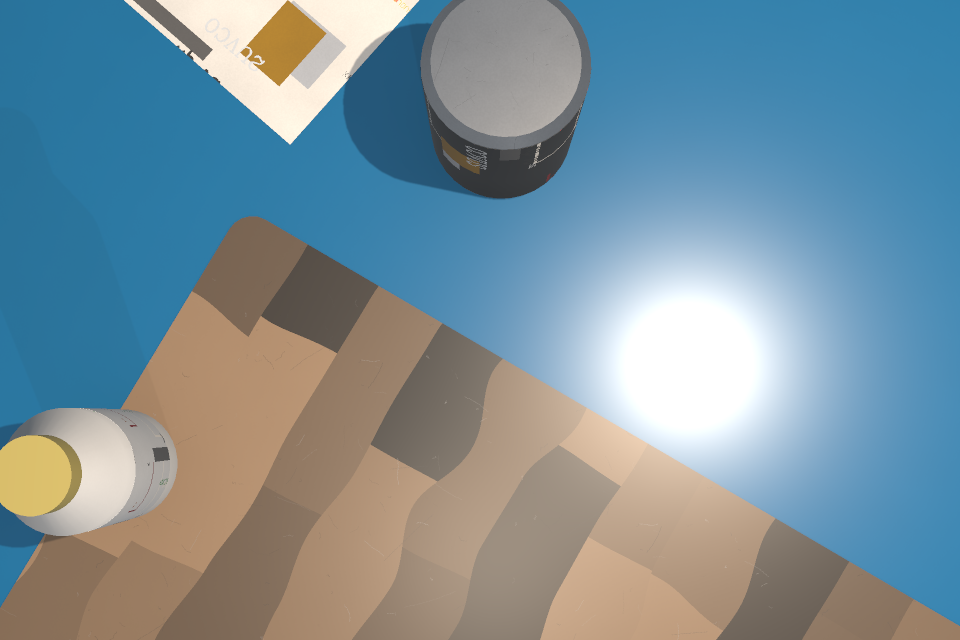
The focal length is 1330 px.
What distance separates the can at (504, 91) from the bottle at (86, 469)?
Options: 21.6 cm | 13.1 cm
21.6 cm
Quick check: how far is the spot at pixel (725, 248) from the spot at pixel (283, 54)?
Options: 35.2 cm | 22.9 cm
22.9 cm
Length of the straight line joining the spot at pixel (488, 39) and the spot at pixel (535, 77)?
2.3 cm
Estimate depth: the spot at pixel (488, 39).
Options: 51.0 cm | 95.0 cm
51.0 cm
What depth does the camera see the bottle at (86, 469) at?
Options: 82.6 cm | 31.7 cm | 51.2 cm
51.2 cm
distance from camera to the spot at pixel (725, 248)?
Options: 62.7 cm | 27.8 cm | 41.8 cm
62.7 cm
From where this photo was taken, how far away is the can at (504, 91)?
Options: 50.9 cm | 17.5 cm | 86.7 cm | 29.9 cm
50.9 cm
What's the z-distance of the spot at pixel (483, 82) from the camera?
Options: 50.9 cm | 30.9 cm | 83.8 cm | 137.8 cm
50.9 cm
